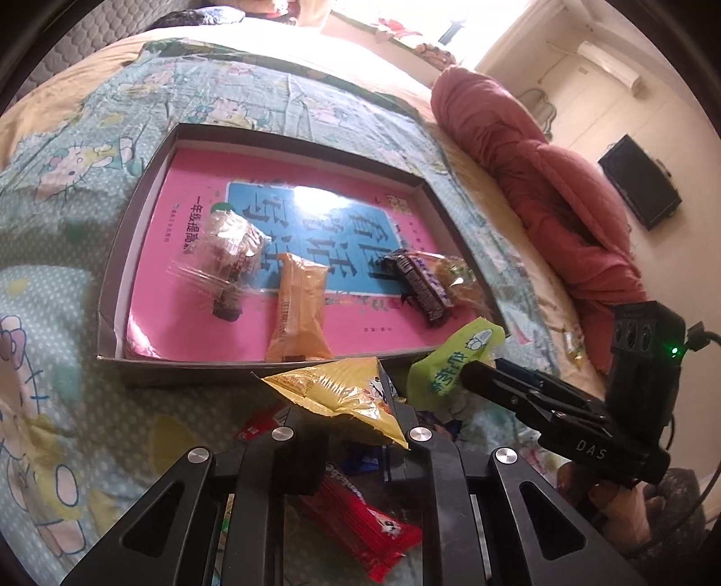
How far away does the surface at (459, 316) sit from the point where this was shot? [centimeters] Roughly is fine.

25

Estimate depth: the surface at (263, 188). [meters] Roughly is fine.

0.22

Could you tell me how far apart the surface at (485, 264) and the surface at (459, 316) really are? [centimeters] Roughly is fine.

16

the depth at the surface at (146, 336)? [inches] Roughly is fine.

5

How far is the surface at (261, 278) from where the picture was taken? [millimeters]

175

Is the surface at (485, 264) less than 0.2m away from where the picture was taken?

No

